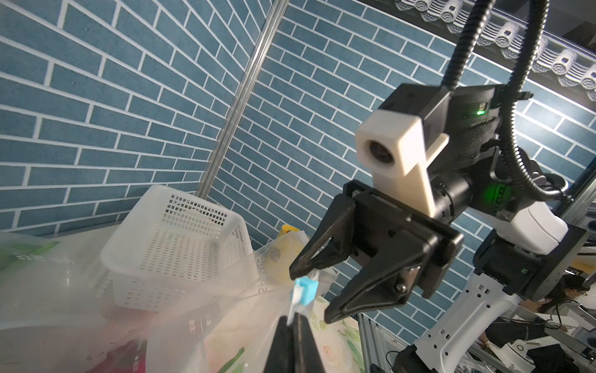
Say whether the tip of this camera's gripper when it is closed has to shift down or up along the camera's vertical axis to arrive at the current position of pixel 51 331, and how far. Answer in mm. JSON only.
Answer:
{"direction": "down", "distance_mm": 117}

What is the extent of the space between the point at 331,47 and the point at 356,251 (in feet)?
2.299

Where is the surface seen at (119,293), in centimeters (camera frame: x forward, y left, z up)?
(34.2, 28.2, -14.3)

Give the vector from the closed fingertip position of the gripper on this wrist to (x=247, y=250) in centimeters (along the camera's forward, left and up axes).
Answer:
(42.3, 11.0, -6.7)

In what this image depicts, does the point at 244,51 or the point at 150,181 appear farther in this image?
the point at 244,51

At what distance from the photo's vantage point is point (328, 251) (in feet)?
0.572

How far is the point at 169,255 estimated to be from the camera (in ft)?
1.663

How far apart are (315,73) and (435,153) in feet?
2.197

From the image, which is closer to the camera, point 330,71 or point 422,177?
point 422,177

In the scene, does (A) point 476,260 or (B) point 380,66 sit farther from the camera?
(B) point 380,66

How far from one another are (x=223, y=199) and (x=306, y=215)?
1.097ft

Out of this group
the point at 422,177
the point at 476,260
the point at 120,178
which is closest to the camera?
the point at 422,177

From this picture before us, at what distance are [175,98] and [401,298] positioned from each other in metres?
0.611

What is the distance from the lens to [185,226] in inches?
24.26

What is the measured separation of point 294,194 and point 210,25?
500 mm

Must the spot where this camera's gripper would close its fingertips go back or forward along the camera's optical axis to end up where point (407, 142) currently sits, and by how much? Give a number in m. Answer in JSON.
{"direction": "forward", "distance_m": 0.019}

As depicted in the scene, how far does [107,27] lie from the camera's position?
348 millimetres

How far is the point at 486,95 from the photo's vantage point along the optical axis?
0.168 metres

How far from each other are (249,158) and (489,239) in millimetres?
682

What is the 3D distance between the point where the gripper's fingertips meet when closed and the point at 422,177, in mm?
114

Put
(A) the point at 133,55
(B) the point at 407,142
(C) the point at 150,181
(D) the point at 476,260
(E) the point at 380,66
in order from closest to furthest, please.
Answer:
(B) the point at 407,142 < (D) the point at 476,260 < (A) the point at 133,55 < (C) the point at 150,181 < (E) the point at 380,66

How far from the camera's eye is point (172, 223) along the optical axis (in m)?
0.598

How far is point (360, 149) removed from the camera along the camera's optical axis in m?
0.138

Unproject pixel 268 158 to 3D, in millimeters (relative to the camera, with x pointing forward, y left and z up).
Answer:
(762, 86, 138)

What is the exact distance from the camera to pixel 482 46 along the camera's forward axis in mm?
587

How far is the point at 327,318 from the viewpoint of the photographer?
0.158 metres

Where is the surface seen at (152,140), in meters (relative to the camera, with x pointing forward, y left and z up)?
(0.528, 0.351, 0.141)
